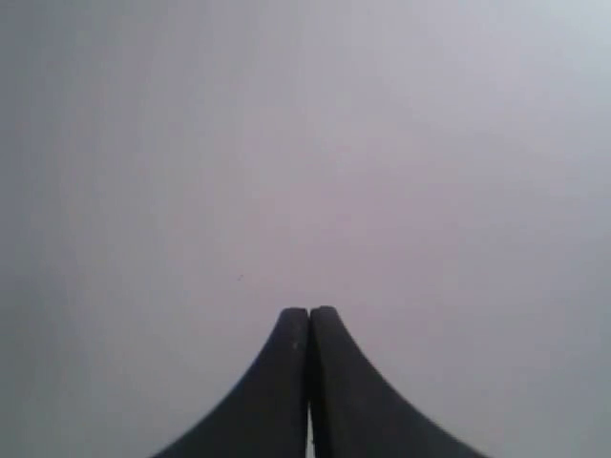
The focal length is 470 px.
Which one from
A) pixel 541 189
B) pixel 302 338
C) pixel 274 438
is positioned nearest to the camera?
pixel 274 438

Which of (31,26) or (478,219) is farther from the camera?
(31,26)

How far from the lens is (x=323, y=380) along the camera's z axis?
8.4cm

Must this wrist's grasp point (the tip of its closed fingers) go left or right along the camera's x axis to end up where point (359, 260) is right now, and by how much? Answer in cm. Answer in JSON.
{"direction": "right", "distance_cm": 4.5}

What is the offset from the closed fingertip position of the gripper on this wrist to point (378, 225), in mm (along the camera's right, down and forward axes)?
(60, -22, 271)

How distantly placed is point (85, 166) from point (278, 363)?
380mm

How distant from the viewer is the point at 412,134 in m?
0.393

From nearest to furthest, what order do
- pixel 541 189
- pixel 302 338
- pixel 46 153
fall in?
pixel 302 338
pixel 541 189
pixel 46 153

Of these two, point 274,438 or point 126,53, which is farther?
point 126,53

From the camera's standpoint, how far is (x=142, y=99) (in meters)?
0.413

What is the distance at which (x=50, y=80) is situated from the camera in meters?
0.421

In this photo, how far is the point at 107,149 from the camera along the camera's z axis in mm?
412

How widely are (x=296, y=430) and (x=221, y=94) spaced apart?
1.222 ft

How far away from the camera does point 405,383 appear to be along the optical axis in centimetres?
38.0

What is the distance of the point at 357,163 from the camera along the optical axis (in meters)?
0.395

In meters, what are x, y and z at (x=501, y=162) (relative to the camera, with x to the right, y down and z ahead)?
(0.161, -0.040, 0.385)

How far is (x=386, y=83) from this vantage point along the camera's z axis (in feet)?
1.305

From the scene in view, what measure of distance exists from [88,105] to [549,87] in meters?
0.390

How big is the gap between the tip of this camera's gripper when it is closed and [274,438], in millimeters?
56

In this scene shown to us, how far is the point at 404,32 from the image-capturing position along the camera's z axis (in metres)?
0.399

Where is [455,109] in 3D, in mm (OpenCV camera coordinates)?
(126, -85, 391)

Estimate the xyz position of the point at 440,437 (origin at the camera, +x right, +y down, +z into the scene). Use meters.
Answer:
(0.019, 0.031, 0.065)

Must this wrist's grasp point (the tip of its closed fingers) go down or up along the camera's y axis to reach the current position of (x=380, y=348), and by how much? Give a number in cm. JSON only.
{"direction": "down", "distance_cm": 7.8}

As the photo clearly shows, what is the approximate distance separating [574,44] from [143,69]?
1.186 ft

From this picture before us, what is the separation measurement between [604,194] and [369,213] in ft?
0.605

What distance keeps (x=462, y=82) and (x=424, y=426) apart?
37.0cm

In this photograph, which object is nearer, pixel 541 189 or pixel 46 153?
pixel 541 189
